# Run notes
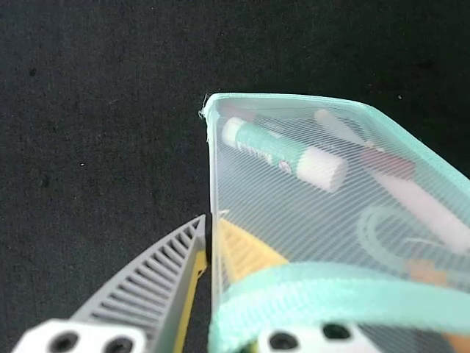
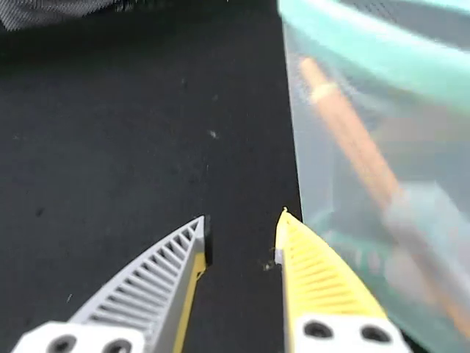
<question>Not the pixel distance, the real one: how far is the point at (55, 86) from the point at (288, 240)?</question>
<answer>Around 346 millimetres</answer>
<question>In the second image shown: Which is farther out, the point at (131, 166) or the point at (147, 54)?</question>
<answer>The point at (147, 54)</answer>
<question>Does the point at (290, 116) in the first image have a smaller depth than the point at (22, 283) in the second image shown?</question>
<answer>Yes</answer>
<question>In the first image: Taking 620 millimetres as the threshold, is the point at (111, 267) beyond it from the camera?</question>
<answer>No</answer>
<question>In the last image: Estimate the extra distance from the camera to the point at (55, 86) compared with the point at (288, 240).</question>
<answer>Around 248 millimetres</answer>
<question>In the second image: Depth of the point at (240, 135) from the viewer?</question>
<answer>Around 318 millimetres</answer>
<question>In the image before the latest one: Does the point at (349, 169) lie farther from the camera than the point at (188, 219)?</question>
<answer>No</answer>
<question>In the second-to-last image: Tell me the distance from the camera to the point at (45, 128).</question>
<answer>Around 229 millimetres</answer>
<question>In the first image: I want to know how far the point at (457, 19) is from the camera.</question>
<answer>Around 209 millimetres</answer>
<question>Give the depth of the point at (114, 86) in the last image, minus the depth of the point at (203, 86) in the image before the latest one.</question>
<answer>139 millimetres</answer>
